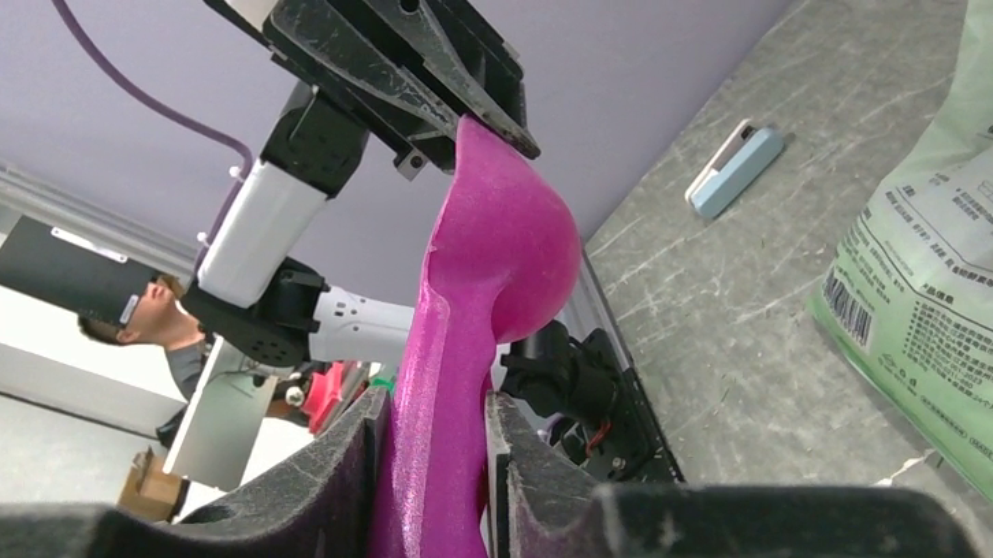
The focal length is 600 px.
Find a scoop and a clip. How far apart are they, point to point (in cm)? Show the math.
Scoop: pixel (504, 253), depth: about 17.1 cm
Clip: pixel (754, 144), depth: about 59.2 cm
Offset in the image plane: about 32.3 cm
Depth offset = 59.2 - 17.1 = 42.1 cm
Total distance = sqrt(offset in the image plane^2 + depth offset^2) = sqrt(32.3^2 + 42.1^2) = 53.1 cm
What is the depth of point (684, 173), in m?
0.717
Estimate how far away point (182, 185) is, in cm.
76.6
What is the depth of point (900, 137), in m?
0.485
